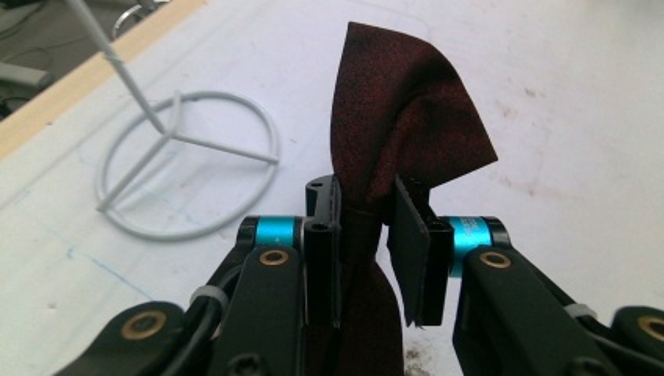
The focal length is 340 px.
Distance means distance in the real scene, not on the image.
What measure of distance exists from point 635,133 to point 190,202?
337mm

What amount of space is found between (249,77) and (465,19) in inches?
8.80

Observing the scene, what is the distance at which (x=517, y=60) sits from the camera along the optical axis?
307 mm

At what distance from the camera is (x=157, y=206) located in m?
0.240

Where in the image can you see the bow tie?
(400,118)

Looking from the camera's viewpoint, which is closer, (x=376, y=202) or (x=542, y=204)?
(x=376, y=202)

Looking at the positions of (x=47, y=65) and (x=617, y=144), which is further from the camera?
(x=47, y=65)

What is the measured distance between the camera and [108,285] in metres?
0.211

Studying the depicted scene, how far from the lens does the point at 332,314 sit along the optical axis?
0.248 ft

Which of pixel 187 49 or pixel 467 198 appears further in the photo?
pixel 187 49

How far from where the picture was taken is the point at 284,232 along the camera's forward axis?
0.077 m

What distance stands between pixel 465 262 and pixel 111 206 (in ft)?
0.823

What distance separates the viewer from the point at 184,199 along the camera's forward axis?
242 mm

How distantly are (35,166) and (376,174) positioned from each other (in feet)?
0.978

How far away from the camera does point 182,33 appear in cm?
34.6

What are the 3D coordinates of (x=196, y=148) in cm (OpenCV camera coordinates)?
(-10.7, -3.2, 26.7)

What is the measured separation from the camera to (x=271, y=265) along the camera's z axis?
0.064 m

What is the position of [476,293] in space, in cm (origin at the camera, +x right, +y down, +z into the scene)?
(2.8, 2.0, 6.5)
